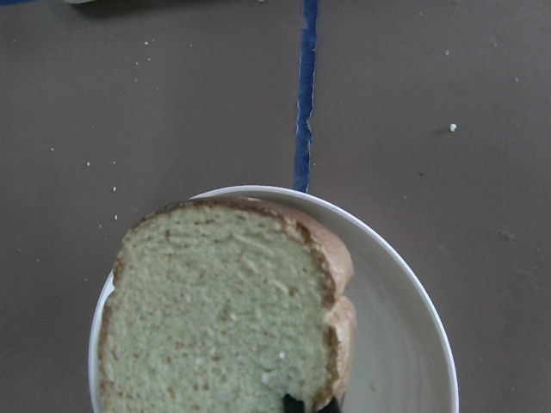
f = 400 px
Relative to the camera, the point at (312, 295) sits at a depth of 5.0 in.
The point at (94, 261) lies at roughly 11.0 in from the camera.
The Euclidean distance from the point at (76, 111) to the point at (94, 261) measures 4.3 in.
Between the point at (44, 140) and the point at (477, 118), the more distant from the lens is the point at (44, 140).
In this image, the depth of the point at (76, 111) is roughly 11.5 in.
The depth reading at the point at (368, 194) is 8.9 in.
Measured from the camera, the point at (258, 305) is 5.2 in away.
